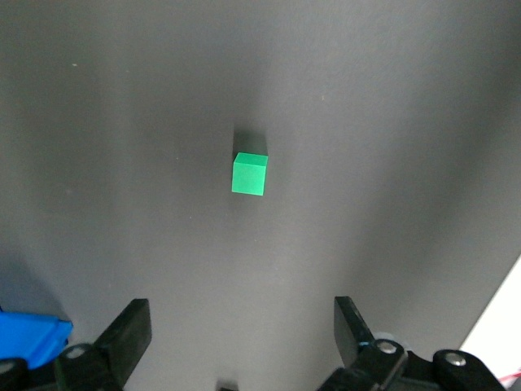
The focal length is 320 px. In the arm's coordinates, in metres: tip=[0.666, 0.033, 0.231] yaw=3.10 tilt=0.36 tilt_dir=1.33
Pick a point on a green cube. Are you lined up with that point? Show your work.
Green cube: at (248, 178)
Where the gripper would land: (266, 175)
Gap right in the picture ~ -0.019 m
Gap up in the picture ~ -0.002 m
Picture right, in the arm's axes = (cos(yaw), sin(yaw)) = (cos(3.10), sin(3.10)) = (-0.999, 0.042)
Picture up, in the arm's axes = (-sin(yaw), cos(yaw)) = (-0.042, -0.999)
Move = gap right * picture right + gap up * picture up = -0.019 * (-0.999, 0.042) + (-0.002) * (-0.042, -0.999) = (0.019, 0.001) m
Goal = tip + move = (0.666, 0.033) + (0.019, 0.001) = (0.685, 0.034) m
Length of the move = sqrt(0.019**2 + 0.001**2) = 0.019 m
Lined up (within 0.02 m)? 0.019 < 0.02, so yes
